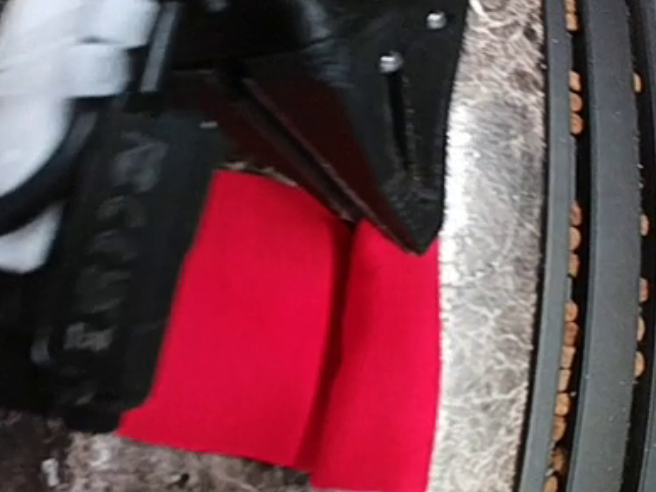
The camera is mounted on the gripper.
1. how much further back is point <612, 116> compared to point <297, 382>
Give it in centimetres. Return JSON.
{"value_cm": 3.8}
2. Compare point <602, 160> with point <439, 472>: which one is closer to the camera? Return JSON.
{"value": "point <439, 472>"}
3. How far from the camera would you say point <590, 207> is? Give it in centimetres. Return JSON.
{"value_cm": 18.4}
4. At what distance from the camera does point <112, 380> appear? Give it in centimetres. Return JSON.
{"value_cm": 7.6}
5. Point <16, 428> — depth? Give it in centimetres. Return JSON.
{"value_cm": 14.9}
